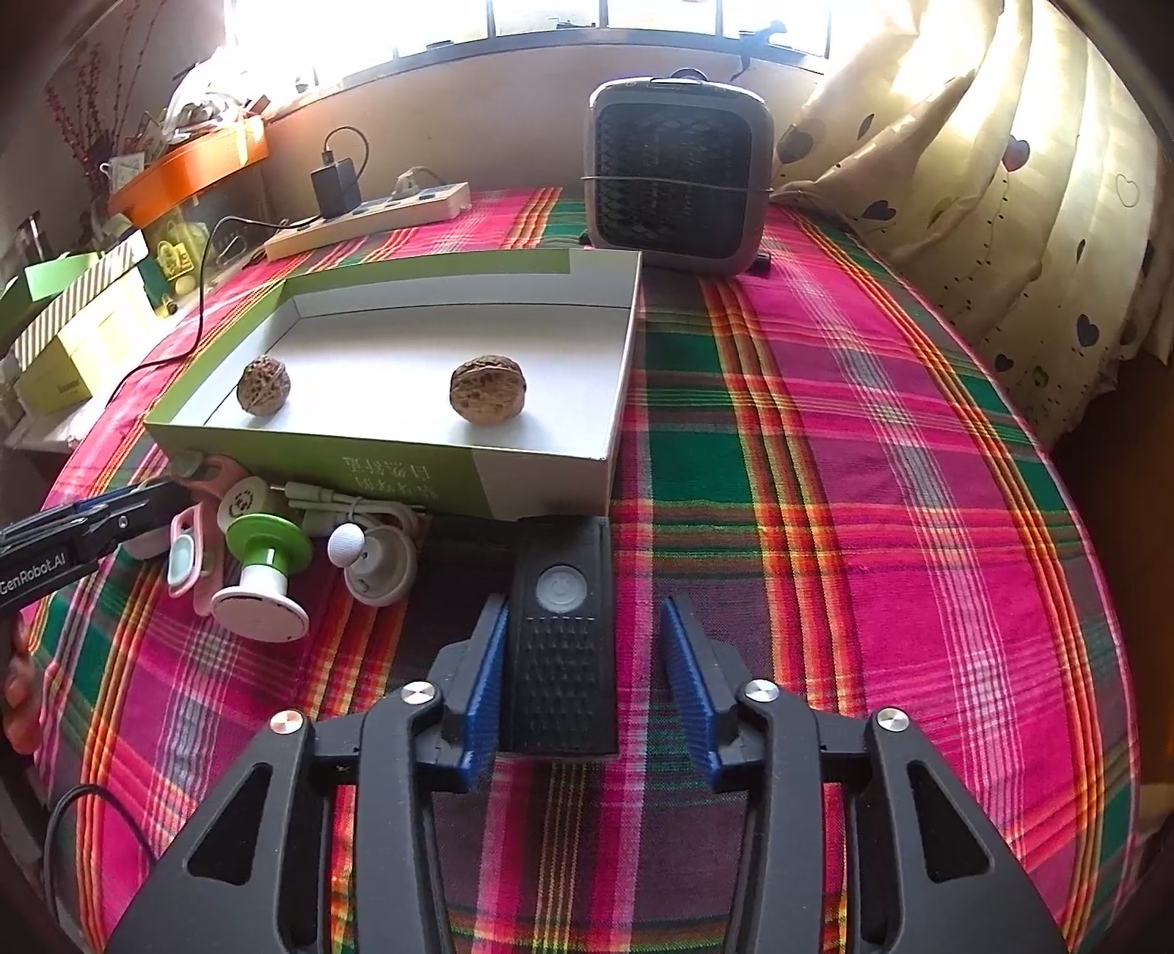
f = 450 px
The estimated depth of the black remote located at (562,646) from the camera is 10.4 cm.
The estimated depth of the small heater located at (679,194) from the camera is 22.0 cm.
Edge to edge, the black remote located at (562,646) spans 2.6 cm.
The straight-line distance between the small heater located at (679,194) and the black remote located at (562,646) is 24.9 cm.
